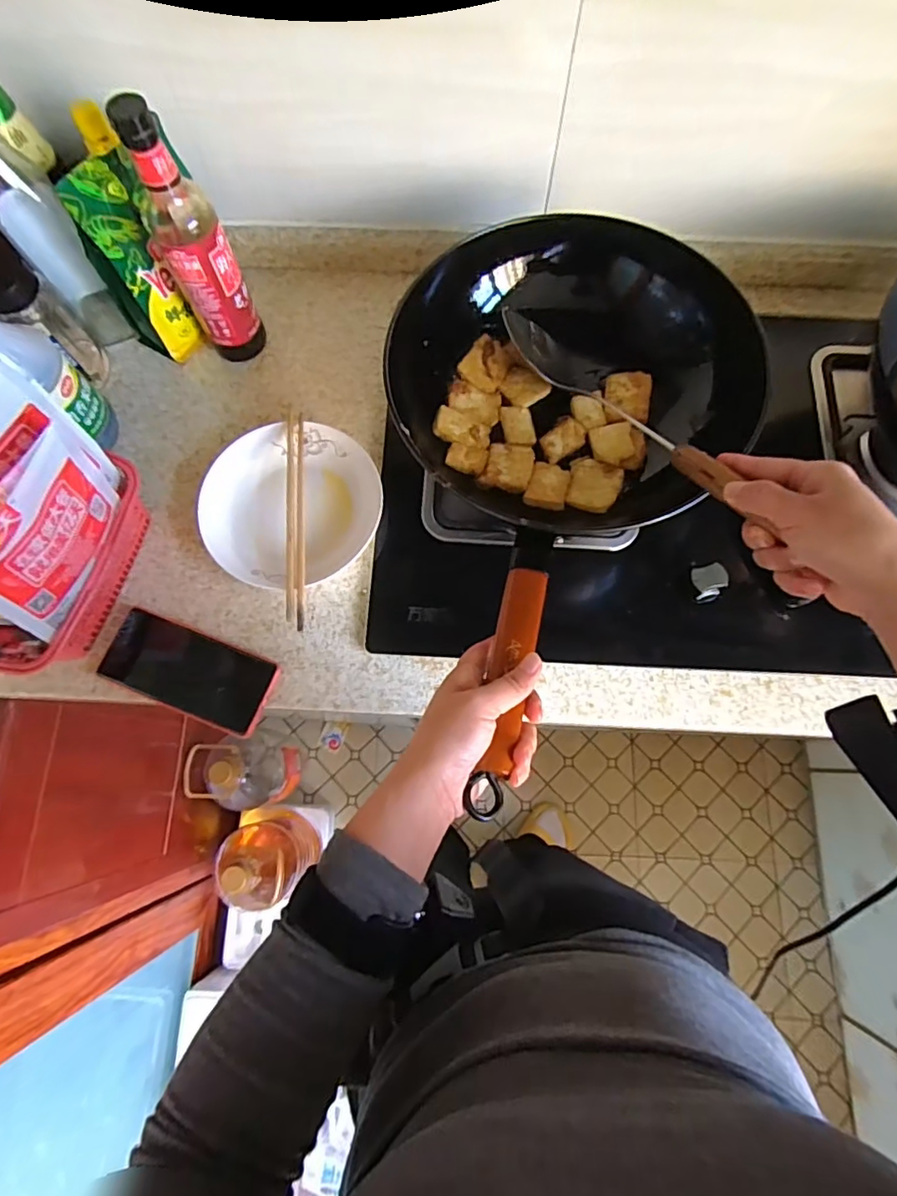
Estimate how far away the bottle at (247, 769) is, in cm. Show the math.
Edge pixels: (182, 773), (300, 773)
Real size: about 23.8 cm
Size in pixels = 300 - 182 = 118 px
Focal length: about 560 px
Depth = focal length * real size / size in pixels = 560 * 23.8 / 118 = 112.9 cm
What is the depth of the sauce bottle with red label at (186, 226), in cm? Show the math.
Edge pixels: (117, 93), (250, 359)
Real size: about 28.6 cm
Size in pixels = sqrt((250 - 117)^2 + (359 - 93)^2) = 297 px
Depth = focal length * real size / size in pixels = 560 * 28.6 / 297 = 53.9 cm
